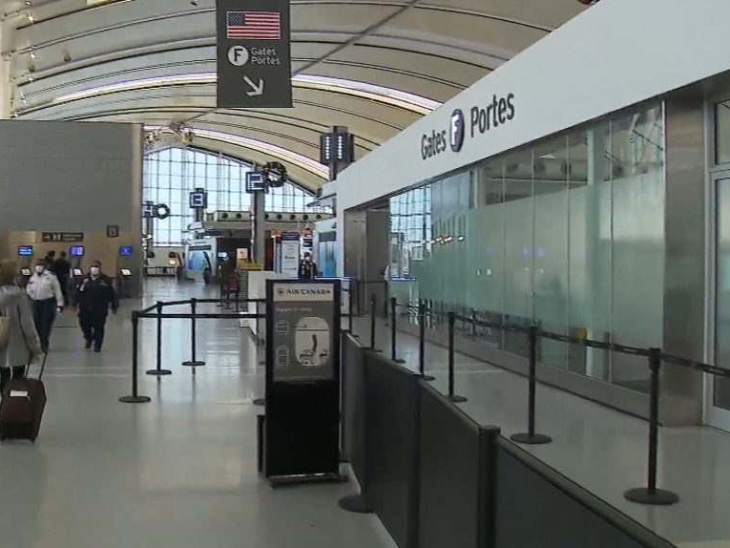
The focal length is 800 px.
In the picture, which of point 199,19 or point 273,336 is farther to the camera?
point 199,19

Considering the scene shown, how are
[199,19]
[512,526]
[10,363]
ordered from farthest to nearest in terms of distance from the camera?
1. [199,19]
2. [10,363]
3. [512,526]

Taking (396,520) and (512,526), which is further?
(396,520)

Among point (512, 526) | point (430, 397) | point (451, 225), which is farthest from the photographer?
point (451, 225)

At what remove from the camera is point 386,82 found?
151 feet

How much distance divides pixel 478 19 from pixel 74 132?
1695 cm

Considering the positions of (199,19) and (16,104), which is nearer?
(199,19)

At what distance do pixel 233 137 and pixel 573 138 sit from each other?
216 feet

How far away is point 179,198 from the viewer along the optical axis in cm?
7740

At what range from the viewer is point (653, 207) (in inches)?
328

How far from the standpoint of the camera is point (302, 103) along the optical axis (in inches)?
2124

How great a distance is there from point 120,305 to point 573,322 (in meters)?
18.8

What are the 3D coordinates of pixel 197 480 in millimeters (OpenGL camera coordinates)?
(-1172, -1442, -5566)

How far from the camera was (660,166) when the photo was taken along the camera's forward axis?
823 cm

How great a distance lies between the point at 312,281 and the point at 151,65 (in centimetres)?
3905

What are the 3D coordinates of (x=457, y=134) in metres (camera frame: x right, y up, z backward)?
(1.52, 2.30, -13.30)

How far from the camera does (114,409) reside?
26.7 feet

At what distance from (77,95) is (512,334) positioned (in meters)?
43.9

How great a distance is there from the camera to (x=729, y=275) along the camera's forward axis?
7.74m

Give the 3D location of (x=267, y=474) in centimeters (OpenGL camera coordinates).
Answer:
(-67, -139, -554)

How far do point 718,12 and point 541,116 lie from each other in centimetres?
345

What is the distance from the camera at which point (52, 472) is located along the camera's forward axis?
5.75 m

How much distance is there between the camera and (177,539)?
440cm
